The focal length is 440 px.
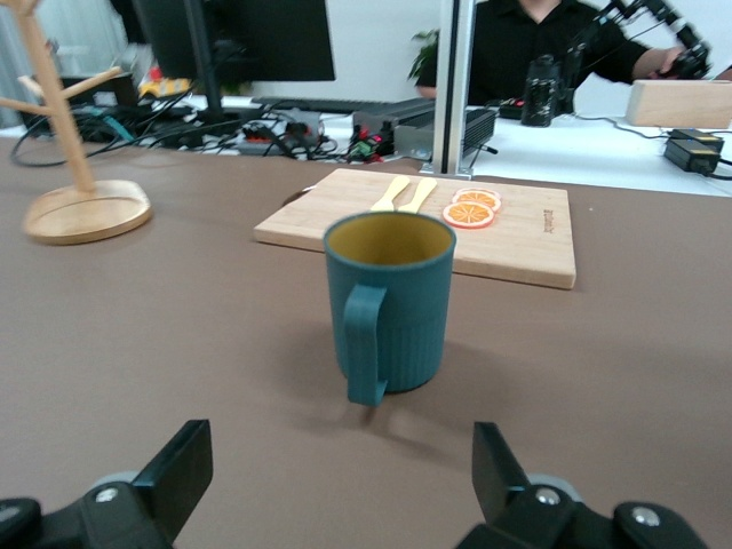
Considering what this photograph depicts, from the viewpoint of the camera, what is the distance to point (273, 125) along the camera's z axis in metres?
0.855

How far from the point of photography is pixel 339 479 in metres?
0.236

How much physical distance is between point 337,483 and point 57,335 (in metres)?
0.266

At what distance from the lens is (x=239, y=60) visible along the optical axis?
1.010 meters

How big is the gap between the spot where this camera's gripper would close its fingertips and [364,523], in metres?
0.076

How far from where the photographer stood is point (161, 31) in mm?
1040

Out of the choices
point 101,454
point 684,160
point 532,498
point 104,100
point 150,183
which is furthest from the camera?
point 104,100

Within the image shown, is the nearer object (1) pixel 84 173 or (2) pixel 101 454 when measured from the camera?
(2) pixel 101 454

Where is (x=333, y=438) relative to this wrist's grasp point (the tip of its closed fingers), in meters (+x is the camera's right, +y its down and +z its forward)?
(-0.011, 0.031, 0.096)

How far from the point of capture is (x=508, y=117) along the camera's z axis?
1.153 metres

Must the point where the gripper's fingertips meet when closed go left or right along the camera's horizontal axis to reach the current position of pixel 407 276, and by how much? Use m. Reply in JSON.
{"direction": "right", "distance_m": 0.031}

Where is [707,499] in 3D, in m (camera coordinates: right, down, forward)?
(0.171, 0.112, 0.224)

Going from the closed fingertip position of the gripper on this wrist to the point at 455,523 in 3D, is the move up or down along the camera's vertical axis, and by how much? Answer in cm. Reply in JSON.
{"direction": "down", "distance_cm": 5.7}

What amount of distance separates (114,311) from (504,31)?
127.6 cm

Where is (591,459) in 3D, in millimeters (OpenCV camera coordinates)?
(124, 100, 245)

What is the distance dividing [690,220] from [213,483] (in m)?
0.591

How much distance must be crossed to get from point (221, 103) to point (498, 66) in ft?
2.573

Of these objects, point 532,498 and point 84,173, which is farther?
point 84,173

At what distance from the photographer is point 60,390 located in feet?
0.971

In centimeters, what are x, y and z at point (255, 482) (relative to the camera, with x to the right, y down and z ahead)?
(-6.1, 10.8, 23.5)

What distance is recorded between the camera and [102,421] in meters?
0.273

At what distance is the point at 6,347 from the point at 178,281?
0.138 meters

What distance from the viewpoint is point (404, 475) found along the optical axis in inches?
9.37

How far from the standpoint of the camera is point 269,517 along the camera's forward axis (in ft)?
0.715

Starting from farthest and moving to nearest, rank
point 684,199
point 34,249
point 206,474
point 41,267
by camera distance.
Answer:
1. point 684,199
2. point 34,249
3. point 41,267
4. point 206,474

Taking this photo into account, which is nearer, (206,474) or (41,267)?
(206,474)

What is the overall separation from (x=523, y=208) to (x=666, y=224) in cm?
17.1
